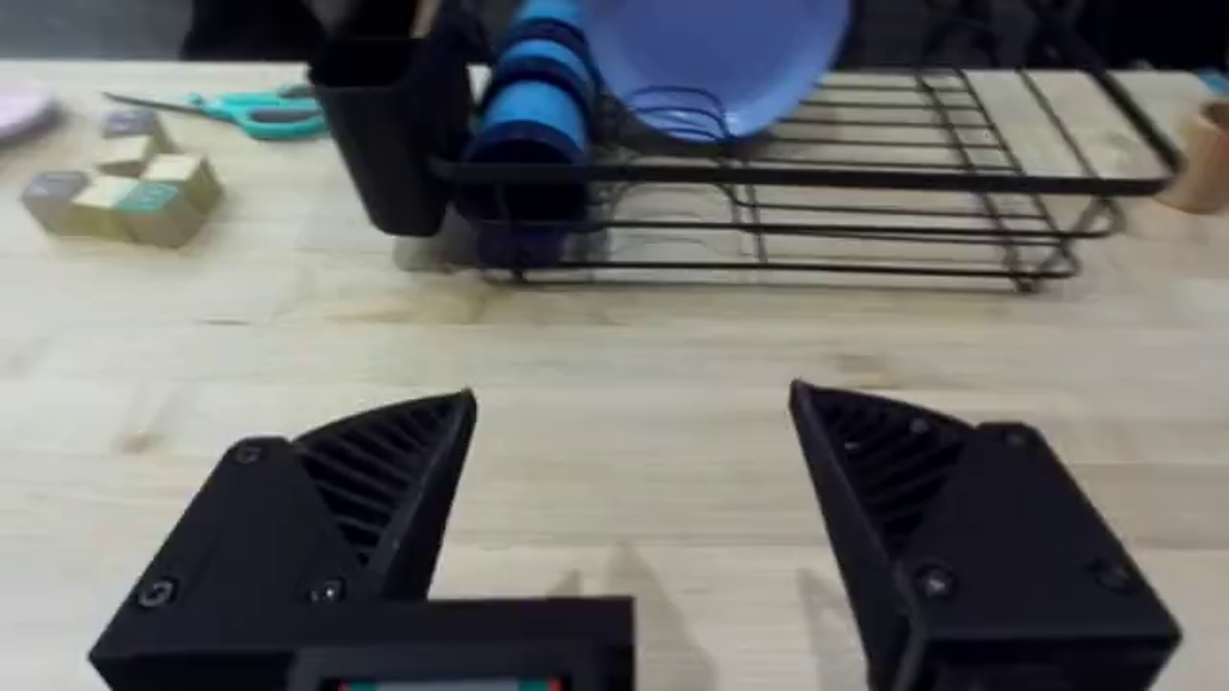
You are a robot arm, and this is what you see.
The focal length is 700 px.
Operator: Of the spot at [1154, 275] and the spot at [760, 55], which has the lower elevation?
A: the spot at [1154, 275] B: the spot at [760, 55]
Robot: A
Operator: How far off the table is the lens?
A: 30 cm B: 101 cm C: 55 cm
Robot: A
